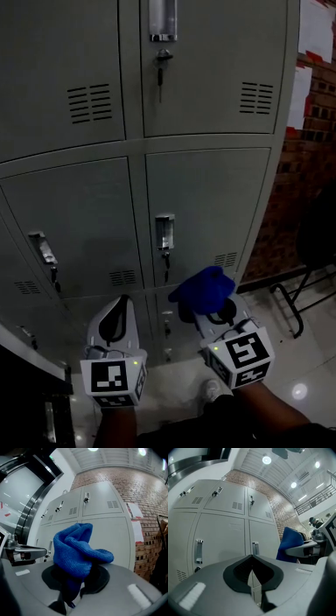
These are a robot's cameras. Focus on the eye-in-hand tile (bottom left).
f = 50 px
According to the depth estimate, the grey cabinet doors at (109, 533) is 25.0 cm from the camera.
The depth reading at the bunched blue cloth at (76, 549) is 6.8 cm.
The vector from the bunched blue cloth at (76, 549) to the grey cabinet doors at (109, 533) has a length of 23.3 cm.
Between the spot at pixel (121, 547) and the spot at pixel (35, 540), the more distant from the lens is the spot at pixel (35, 540).
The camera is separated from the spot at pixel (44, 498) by 63.7 cm.
